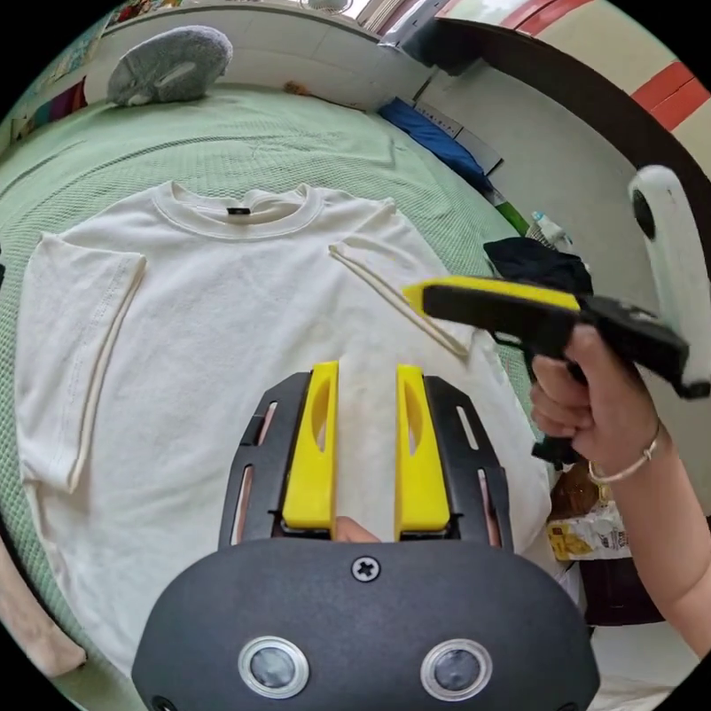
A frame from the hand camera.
If you stretched a string from the spot at (210, 535) straight to the spot at (305, 331), how long would it be?
Close to 17.9 centimetres.
If you stretched a string from the spot at (212, 341) straight to the spot at (427, 347), how long would it be?
Close to 21.0 centimetres.
If you stretched a string from the spot at (529, 508) straight to the spot at (351, 575), how long would it be?
Close to 33.9 centimetres.
How far is the spot at (210, 535) from me, looking through this camera?
12.4 centimetres from the camera.
Which sits further from the lens, the spot at (521, 201) or the spot at (351, 575)?
The more distant is the spot at (521, 201).
How far is the spot at (212, 341) from where the picture was taken?
It's 18.1 centimetres away.
The spot at (427, 347) closer than 20 centimetres to the lens? Yes or no?
No
Estimate how far from the lens the spot at (305, 331) is.
It's 21.9 centimetres away.
